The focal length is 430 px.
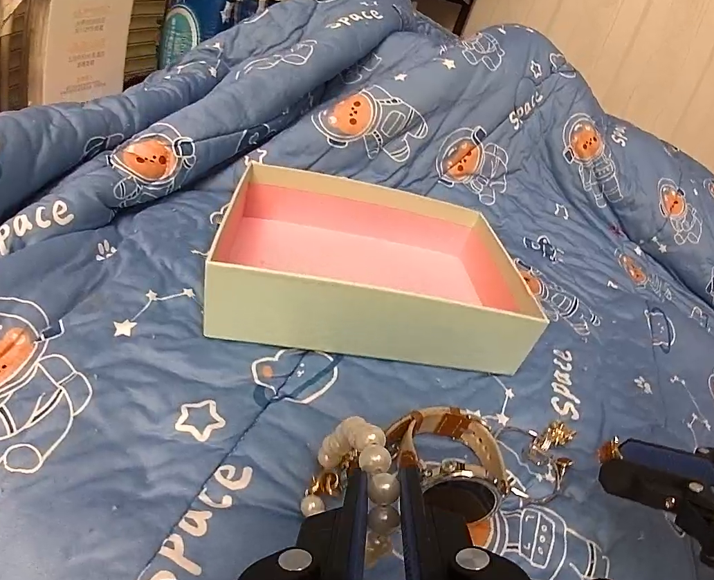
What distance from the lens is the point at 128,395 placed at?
0.172 metres

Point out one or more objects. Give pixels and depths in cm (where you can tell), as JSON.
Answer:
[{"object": "white carton", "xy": [91, 8]}, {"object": "pale green box", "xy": [366, 317], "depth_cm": 22.6}, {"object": "pearl bracelet", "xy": [369, 462]}]

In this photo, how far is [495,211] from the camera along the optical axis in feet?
1.559

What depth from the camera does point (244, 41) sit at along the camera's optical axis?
424 millimetres

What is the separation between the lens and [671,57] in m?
0.959

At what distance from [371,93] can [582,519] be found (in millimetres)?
404

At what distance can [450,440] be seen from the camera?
0.690ft

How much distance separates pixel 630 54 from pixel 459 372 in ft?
4.660

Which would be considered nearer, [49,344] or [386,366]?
[49,344]

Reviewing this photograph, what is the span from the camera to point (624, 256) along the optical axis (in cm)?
52.3

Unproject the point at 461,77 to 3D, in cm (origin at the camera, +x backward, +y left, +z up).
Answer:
(-41.3, -10.7, 23.7)

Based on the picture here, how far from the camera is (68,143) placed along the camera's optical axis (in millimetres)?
240

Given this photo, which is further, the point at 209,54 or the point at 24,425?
the point at 209,54

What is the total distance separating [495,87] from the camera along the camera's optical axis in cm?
43.5

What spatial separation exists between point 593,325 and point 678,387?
0.373 ft

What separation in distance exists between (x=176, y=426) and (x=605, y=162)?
0.591 meters

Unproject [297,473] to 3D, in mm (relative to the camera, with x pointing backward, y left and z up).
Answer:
(-170, 27, -78)

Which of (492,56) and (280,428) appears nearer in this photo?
(280,428)
